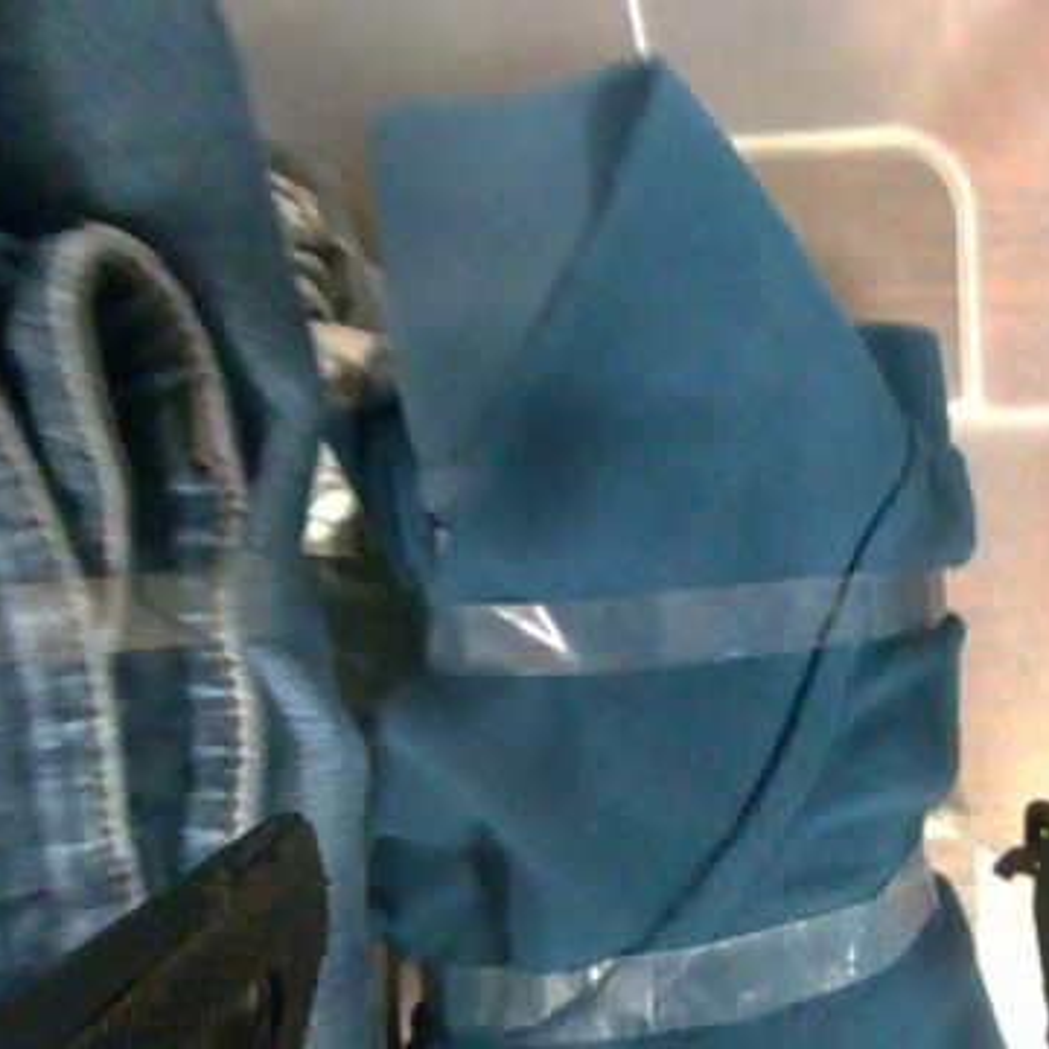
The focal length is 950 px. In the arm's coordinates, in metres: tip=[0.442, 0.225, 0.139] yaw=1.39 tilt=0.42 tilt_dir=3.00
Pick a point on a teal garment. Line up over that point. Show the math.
Teal garment: at (654, 435)
Spot straight below the gripper: (644, 721)
Error right in the image ≈ 0.001 m
Error up in the image ≈ 0.049 m
Image right, in the arm's axes = (cos(yaw), sin(yaw)) = (cos(1.39), sin(1.39)) = (0.180, 0.984)
Image up, in the arm's axes = (-sin(yaw), cos(yaw)) = (-0.984, 0.180)
Move = error right × image right + error up × image up = 0.001 × (0.180, 0.984) + 0.049 × (-0.984, 0.180) = (-0.048, 0.010) m
New position = tip + move = (0.442, 0.225) + (-0.048, 0.010) = (0.394, 0.235) m
Distance to move = √((-0.048)² + 0.010²) = 0.049 m
Lined up before the move (within 0.02 m)? 0.049 ≥ 0.02, so no
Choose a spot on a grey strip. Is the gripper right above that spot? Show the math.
Grey strip: at (680, 627)
Spot straight below the gripper: (644, 721)
Error right in the image ≈ 0.006 m
Error up in the image ≈ 0.016 m
Image right, in the arm's axes = (cos(yaw), sin(yaw)) = (cos(1.39), sin(1.39)) = (0.180, 0.984)
Image up, in the arm's axes = (-sin(yaw), cos(yaw)) = (-0.984, 0.180)
Move = error right × image right + error up × image up = 0.006 × (0.180, 0.984) + 0.016 × (-0.984, 0.180) = (-0.015, 0.009) m
New position = tip + move = (0.442, 0.225) + (-0.015, 0.009) = (0.427, 0.234) m
Distance to move = √((-0.015)² + 0.009²) = 0.017 m
Lined up (within 0.02 m)? 0.017 < 0.02, so yes
